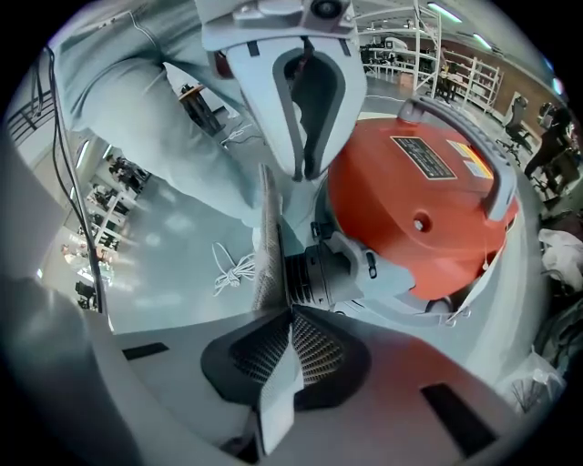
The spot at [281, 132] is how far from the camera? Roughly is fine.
8 cm
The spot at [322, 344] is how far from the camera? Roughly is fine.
7 cm
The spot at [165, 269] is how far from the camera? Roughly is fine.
69 cm
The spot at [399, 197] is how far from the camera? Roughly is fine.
8 cm
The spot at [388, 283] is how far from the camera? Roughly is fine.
11 cm
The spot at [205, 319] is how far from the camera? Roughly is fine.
50 cm
